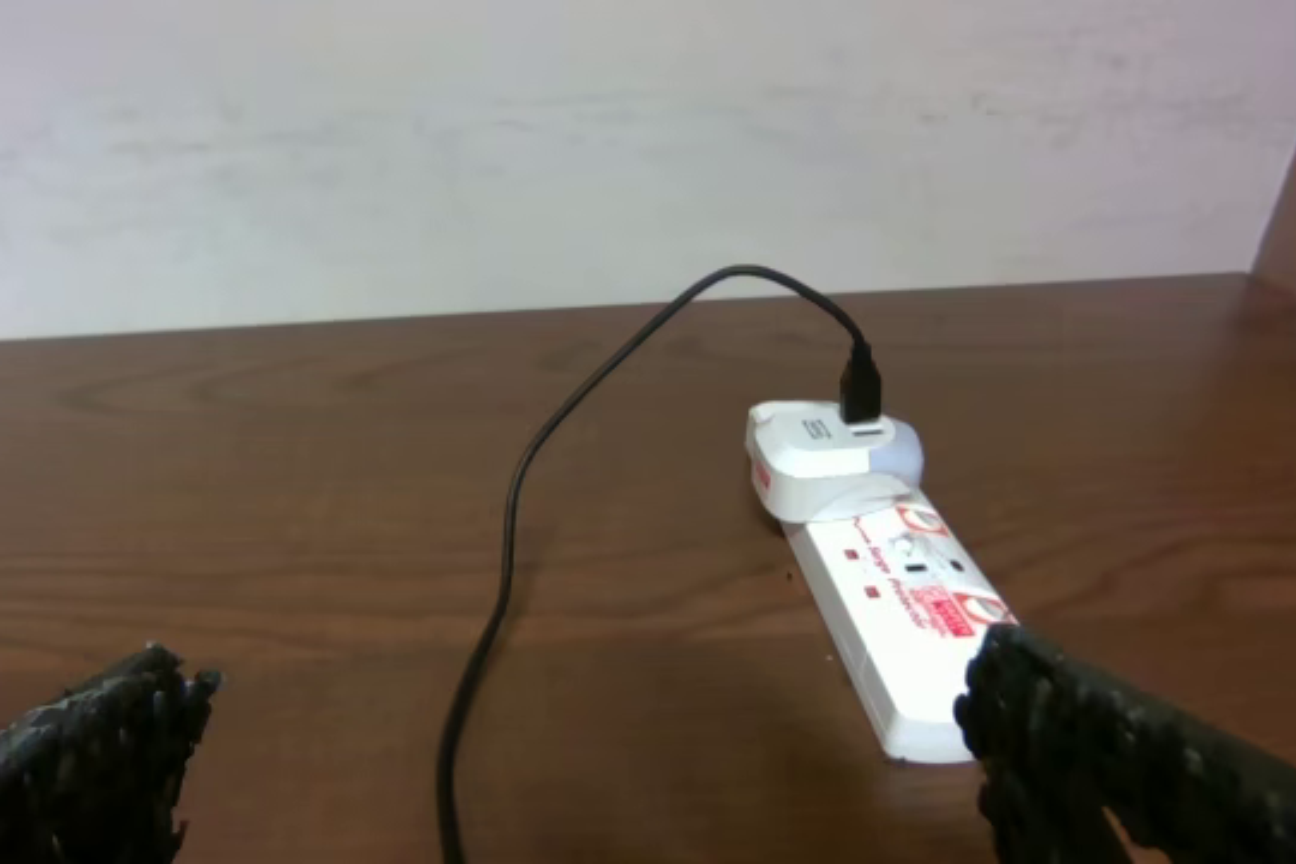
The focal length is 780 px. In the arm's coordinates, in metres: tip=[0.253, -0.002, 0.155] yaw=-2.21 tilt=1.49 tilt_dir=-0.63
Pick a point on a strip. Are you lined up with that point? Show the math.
Strip: at (913, 598)
Going straight down, the gripper lands: below the image
Gap right in the image ≈ 0.126 m
Gap up in the image ≈ 0.160 m
Image right, in the arm's axes = (cos(yaw), sin(yaw)) = (cos(-2.21), sin(-2.21)) = (-0.597, -0.803)
Image up, in the arm's axes = (-sin(yaw), cos(yaw)) = (0.803, -0.597)
Move = gap right × image right + gap up × image up = 0.126 × (-0.597, -0.803) + 0.160 × (0.803, -0.597) = (0.053, -0.197) m
New position = tip + move = (0.253, -0.002) + (0.053, -0.197) = (0.306, -0.199) m
Distance to move = √(0.053² + (-0.197)²) = 0.204 m
Lined up (within 0.02 m)? 0.204 ≥ 0.02, so no
